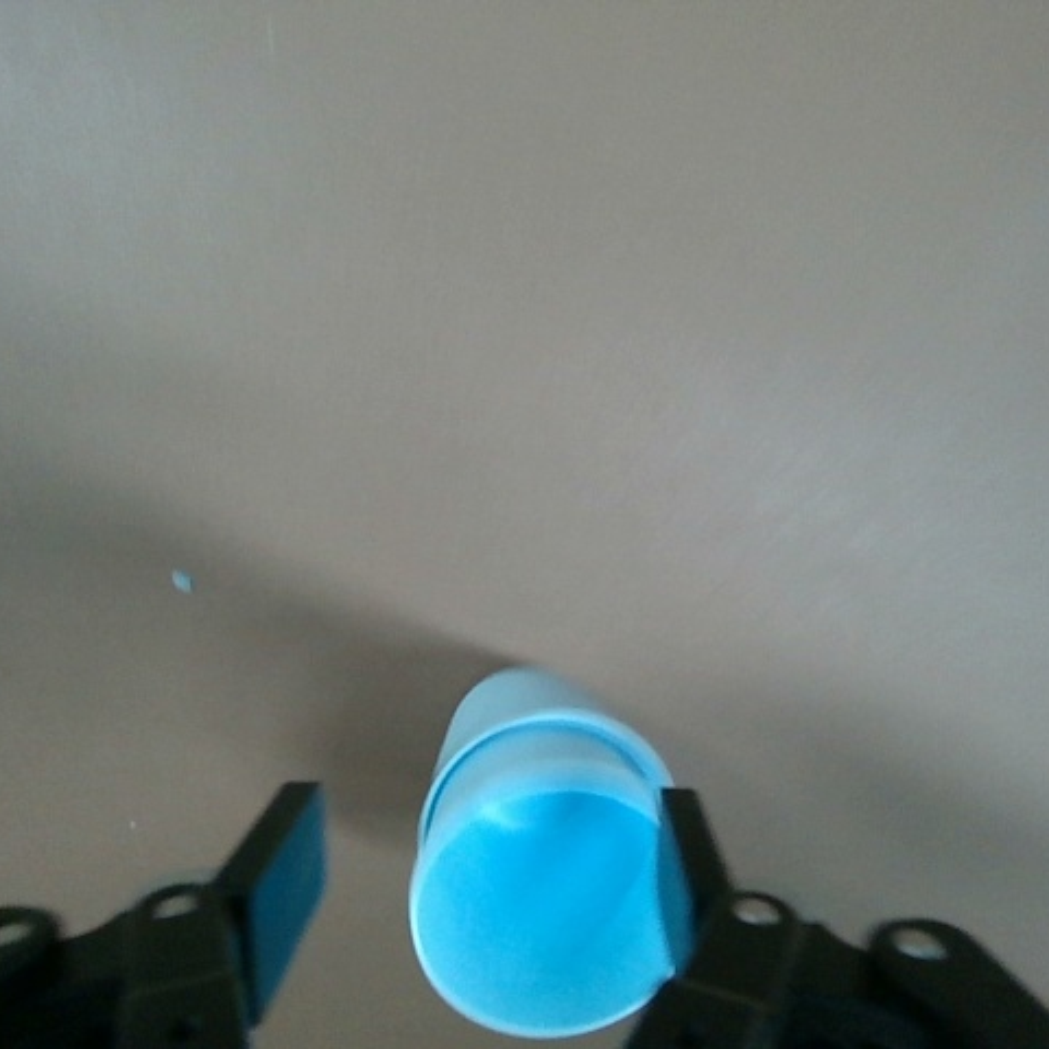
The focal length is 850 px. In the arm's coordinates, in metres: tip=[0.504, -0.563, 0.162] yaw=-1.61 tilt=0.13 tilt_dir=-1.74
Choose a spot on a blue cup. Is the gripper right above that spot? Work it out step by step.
Blue cup: pixel (538, 929)
Going straight down, the gripper lands at: (460, 652)
Offset right in the picture ≈ 0.016 m
Offset up in the picture ≈ -0.055 m
Picture right, in the arm's axes = (cos(yaw), sin(yaw)) = (cos(-1.61), sin(-1.61)) = (-0.039, -0.999)
Picture up, in the arm's axes = (-sin(yaw), cos(yaw)) = (0.999, -0.039)
Move = offset right × picture right + offset up × picture up = 0.016 × (-0.039, -0.999) + (-0.055) × (0.999, -0.039) = (-0.056, -0.014) m
New position = tip + move = (0.504, -0.563) + (-0.056, -0.014) = (0.448, -0.577) m
Length of the move = √((-0.056)² + (-0.014)²) = 0.058 m
Lined up (within 0.02 m)? 0.058 ≥ 0.02, so no
